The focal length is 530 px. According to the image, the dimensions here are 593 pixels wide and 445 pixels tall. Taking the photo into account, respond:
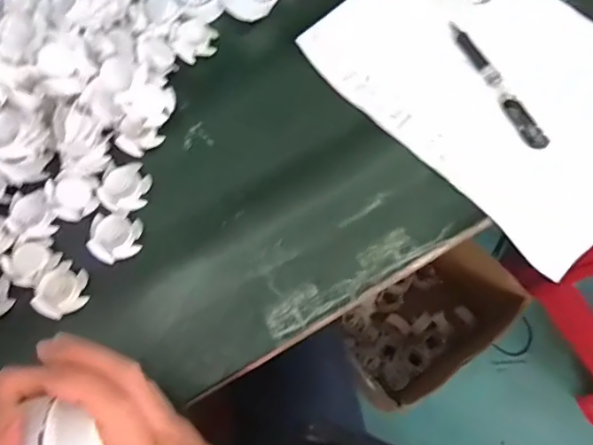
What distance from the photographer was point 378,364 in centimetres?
105.4

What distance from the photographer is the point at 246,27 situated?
503mm

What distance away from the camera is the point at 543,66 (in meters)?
0.473

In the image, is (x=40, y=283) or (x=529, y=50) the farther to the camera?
(x=529, y=50)

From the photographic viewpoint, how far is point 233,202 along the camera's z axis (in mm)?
429

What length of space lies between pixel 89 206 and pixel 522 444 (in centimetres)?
99.0

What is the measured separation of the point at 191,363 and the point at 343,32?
0.310 m

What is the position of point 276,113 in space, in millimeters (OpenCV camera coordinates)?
(-18, -95, 467)

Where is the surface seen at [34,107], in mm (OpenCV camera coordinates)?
(-204, -89, 405)

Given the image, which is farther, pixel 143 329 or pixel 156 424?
pixel 143 329

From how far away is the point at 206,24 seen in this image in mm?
482

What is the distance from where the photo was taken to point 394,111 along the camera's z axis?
1.506ft

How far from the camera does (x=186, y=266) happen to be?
0.419m

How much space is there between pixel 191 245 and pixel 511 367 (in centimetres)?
87.7

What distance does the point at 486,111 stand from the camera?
1.515ft

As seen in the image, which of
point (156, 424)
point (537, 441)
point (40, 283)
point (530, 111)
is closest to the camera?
point (156, 424)

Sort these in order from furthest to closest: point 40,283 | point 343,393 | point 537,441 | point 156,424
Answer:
point 537,441, point 343,393, point 40,283, point 156,424

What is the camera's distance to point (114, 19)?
0.443m

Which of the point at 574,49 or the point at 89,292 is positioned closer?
the point at 89,292

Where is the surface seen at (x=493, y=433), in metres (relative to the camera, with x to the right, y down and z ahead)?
(0.385, 0.416, 1.066)

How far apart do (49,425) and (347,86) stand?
1.137 ft

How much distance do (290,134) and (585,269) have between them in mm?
711

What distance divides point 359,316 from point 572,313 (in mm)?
386
